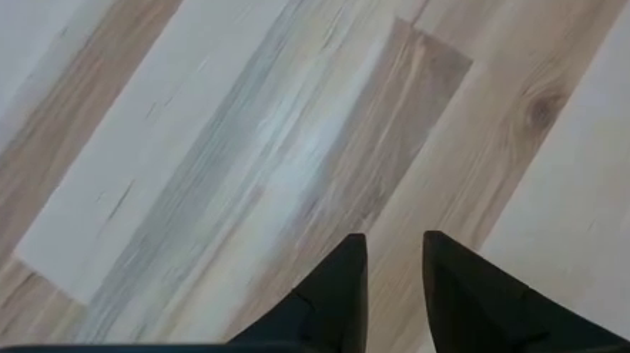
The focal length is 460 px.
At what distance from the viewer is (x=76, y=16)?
0.753 ft

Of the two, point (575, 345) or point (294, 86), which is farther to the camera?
point (294, 86)

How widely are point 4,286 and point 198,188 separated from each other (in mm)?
99

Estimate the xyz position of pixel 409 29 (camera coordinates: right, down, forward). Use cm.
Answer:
(4.3, -6.7, 20.7)

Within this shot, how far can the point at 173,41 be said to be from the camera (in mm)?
221

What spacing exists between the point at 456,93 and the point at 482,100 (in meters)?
0.01

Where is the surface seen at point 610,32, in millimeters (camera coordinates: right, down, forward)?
(132, -64, 194)

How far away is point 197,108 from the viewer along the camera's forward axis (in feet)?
0.71

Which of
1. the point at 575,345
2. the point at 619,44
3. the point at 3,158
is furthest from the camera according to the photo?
the point at 3,158

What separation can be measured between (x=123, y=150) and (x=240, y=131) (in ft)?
0.18

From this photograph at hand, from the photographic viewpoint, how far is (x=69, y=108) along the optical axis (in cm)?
22.5

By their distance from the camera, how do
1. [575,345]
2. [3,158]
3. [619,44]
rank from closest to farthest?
[575,345]
[619,44]
[3,158]

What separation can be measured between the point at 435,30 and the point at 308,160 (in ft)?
0.27

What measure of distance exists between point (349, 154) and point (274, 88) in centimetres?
4.6

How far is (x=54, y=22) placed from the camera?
9.09 inches

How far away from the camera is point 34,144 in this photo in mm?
225

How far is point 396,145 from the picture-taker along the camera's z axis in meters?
0.20

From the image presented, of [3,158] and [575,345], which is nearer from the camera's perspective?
[575,345]

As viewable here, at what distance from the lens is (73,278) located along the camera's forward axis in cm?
21.5

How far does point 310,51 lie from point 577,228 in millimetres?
141

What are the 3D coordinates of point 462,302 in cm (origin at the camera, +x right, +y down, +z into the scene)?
(2.4, 2.1, 7.4)

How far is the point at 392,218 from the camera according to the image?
0.20 meters

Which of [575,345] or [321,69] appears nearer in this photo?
[575,345]
